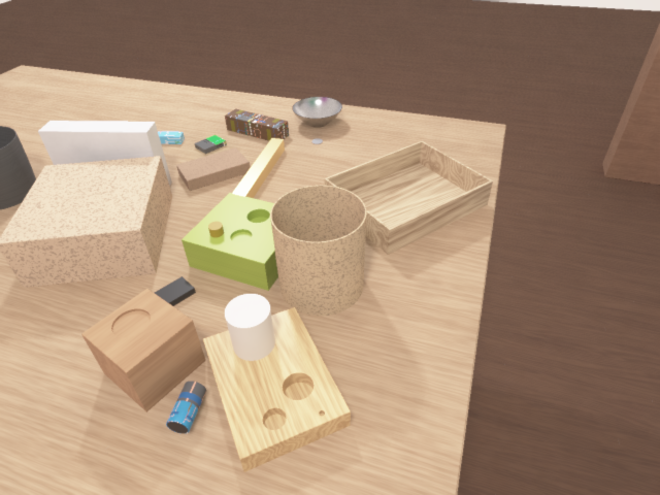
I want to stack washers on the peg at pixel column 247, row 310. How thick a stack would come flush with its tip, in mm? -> 59
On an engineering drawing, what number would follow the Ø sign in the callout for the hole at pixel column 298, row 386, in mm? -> 35
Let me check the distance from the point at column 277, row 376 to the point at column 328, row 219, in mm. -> 243
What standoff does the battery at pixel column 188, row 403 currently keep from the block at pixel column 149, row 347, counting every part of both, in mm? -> 17
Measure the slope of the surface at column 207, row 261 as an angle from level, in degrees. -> 90
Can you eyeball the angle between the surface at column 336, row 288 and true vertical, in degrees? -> 0
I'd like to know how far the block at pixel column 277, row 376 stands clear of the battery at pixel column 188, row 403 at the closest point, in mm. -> 13
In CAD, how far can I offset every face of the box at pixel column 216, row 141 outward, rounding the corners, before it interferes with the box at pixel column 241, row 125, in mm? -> 44
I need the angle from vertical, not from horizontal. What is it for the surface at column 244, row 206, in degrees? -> 89
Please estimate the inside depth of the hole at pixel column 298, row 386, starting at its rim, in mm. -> 19
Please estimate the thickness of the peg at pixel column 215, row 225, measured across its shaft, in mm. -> 21
